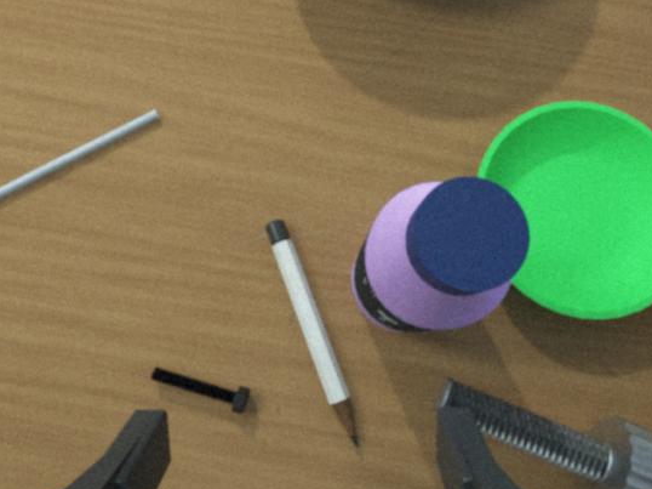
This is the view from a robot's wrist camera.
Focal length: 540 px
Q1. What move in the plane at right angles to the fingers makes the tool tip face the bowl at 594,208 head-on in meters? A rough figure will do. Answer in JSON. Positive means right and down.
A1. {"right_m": 0.13, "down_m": -0.04}

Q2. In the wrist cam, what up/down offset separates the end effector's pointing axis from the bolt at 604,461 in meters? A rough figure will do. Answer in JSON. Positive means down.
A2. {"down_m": 0.05}

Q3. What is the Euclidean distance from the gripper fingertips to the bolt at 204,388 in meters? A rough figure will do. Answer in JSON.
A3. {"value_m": 0.09}

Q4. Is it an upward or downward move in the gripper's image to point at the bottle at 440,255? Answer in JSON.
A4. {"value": "up"}

